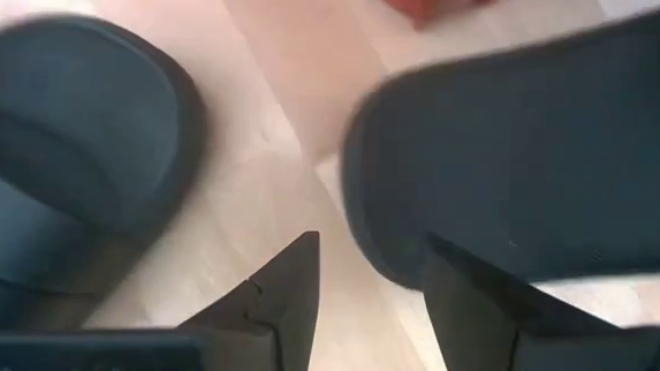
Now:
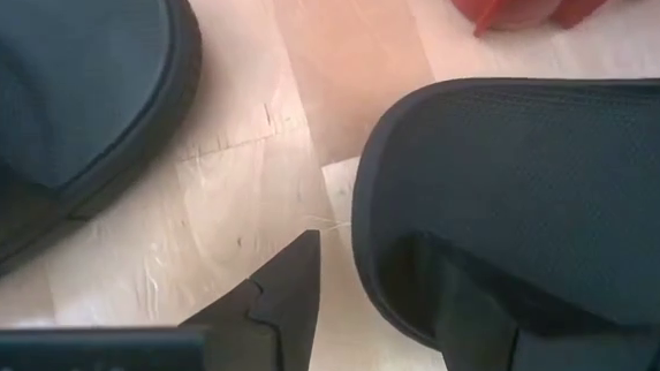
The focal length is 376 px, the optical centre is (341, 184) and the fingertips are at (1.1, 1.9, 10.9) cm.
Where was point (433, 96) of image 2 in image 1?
[391, 93]
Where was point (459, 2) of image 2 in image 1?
[394, 4]
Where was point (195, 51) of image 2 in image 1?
[197, 106]
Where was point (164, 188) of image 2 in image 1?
[199, 209]
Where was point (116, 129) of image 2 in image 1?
[156, 178]
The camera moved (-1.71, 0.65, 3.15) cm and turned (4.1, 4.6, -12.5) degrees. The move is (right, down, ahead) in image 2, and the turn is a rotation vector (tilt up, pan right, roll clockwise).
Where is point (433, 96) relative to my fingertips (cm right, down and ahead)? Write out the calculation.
In image 1: (391, 93)
Lens distortion: small
Without the rotation = (391, 93) rotated by (-4.1, -4.6, 12.5) degrees = (375, 131)
Disparity in x = 375 - 433 = -58 px
Pixels from centre = 375 - 341 = 34 px
Depth = (focal length * move right - pixels from centre * move ahead) / disparity = (376 * (-1.71) - 34 * 3.15) / (-58) = (-642.96 - 107.1) / (-58) = -750.06 / (-58) = 12.9 cm
Right of the camera = (x - centre x) * depth / focal length = (433 - 341) * 12.9 / 376 = 3.2 cm
Down from the camera = (y - centre y) * depth / focal length = (96 - 184) * 12.9 / 376 = -3.0 cm
Offset = (right, down, depth) - fingertips = (3.2, -3.0, 12.9) - (1.1, 1.9, 10.9) = (2.1, -4.9, 2.0) cm
Would the fingertips close on that exact spot? no
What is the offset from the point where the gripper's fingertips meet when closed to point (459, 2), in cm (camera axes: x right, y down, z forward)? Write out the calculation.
In image 1: (394, 4)
Lens distortion: small
Without the rotation = (394, 4) rotated by (-4.1, -4.6, 12.5) degrees = (396, 49)
Disparity in x = 396 - 459 = -63 px
Pixels from centre = 396 - 341 = 55 px
Depth = (focal length * move right - pixels from centre * move ahead) / disparity = (376 * (-1.71) - 55 * 3.15) / (-63) = (-642.96 - 173.25) / (-63) = -816.21 / (-63) = 13.0 cm
Right of the camera = (x - centre x) * depth / focal length = (459 - 341) * 13.0 / 376 = 4.1 cm
Down from the camera = (y - centre y) * depth / focal length = (2 - 184) * 13.0 / 376 = -6.3 cm
Offset = (right, down, depth) - fingertips = (4.1, -6.3, 13.0) - (1.1, 1.9, 10.9) = (3.0, -8.2, 2.1) cm
Would the fingertips close on that exact spot? no
